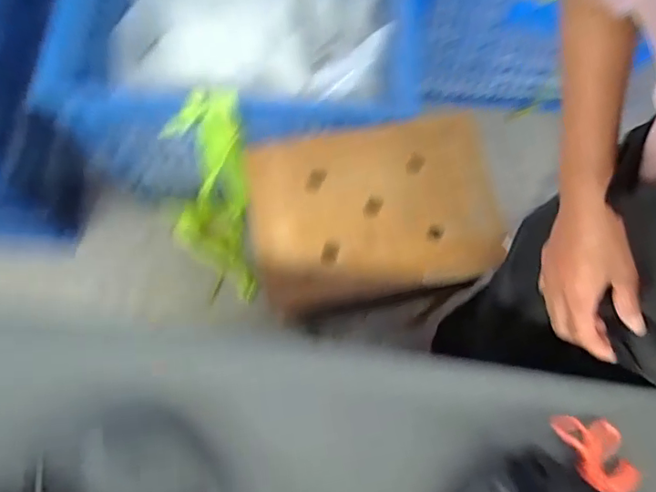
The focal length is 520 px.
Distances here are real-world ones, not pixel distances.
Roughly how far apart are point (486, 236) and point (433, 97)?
2.427 feet

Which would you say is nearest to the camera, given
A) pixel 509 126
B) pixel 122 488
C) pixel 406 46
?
pixel 122 488

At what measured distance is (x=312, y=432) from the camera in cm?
41.3

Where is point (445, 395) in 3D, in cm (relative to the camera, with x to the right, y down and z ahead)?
(9.6, 12.2, 42.4)

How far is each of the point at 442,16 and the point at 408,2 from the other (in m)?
0.106

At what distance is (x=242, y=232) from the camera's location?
127.0 cm

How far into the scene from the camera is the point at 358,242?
0.737 meters

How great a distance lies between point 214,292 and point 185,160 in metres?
0.362

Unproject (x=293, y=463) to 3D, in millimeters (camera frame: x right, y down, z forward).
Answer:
(-26, 166, 405)

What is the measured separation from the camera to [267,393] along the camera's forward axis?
41.3 centimetres

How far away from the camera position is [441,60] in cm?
127.9

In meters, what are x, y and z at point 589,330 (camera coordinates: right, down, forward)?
(0.207, 0.066, 0.402)

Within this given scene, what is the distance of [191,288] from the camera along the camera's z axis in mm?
1323

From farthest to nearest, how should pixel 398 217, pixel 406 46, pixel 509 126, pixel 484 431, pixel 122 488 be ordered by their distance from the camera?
pixel 509 126 > pixel 406 46 > pixel 398 217 > pixel 484 431 > pixel 122 488

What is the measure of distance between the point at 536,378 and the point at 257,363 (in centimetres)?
23.5

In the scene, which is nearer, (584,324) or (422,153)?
(584,324)

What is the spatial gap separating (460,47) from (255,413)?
1115 millimetres

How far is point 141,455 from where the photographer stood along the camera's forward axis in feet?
1.265

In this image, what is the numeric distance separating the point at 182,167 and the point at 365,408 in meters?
0.869

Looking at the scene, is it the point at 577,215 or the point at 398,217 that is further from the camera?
the point at 398,217

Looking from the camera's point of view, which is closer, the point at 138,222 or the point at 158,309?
the point at 158,309

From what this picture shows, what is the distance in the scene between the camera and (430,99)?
1.383 m

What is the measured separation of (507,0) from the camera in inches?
44.30
